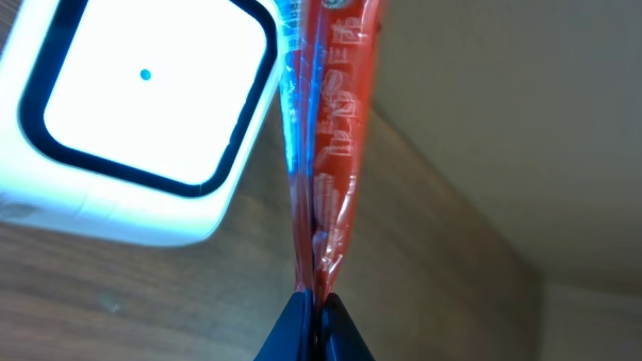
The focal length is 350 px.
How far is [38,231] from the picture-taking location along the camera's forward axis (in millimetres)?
160

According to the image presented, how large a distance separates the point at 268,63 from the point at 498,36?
16.9 cm

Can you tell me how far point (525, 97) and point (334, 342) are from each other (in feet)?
0.920

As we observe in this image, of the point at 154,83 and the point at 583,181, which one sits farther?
the point at 583,181

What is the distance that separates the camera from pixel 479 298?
49.6 cm

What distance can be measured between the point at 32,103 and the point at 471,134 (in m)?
0.336

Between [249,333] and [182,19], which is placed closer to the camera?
[182,19]

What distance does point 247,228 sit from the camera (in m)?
0.239

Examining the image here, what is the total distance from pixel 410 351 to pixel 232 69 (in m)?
0.345

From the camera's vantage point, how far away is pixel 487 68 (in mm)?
260

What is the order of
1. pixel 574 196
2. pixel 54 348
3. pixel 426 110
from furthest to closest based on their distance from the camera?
pixel 574 196, pixel 426 110, pixel 54 348

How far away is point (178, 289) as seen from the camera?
20.4cm

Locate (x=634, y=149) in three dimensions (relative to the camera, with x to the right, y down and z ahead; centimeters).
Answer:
(26.2, -2.6, 29.1)

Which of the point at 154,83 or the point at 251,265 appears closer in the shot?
the point at 154,83

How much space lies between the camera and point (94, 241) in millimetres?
175

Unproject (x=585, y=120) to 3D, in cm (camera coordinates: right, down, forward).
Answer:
(21.2, -4.8, 27.7)

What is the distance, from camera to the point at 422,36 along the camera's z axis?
252mm

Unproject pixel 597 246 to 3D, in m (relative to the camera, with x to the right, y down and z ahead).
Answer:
(0.385, 0.092, 0.481)

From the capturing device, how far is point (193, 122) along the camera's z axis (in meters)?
0.140

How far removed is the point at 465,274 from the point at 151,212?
0.438m

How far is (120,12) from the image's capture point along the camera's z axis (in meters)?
0.117

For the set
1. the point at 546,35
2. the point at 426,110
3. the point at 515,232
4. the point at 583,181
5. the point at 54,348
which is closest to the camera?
the point at 54,348

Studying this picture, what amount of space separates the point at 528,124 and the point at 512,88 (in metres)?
0.049
